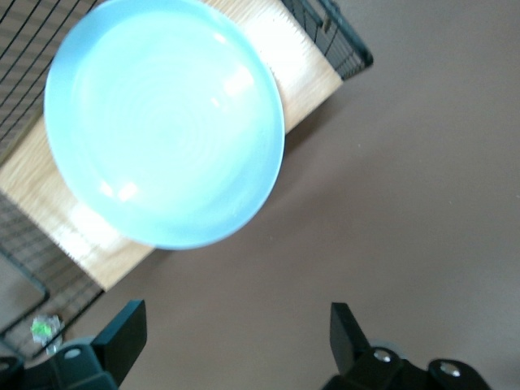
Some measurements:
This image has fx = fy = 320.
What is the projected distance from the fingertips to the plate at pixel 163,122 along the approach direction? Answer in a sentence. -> The approach depth from the fingertips to the plate at pixel 163,122 is about 99 mm.
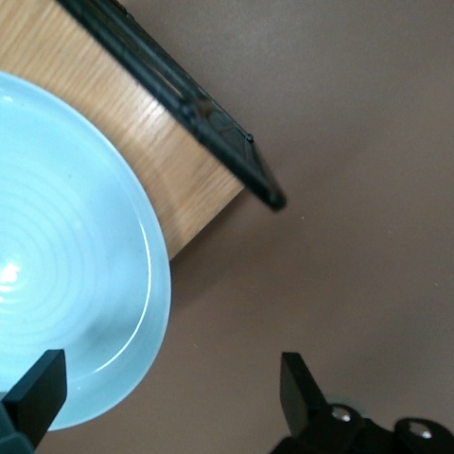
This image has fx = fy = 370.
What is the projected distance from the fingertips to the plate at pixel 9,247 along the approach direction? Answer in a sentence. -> The approach depth from the fingertips to the plate at pixel 9,247 is about 31 mm.
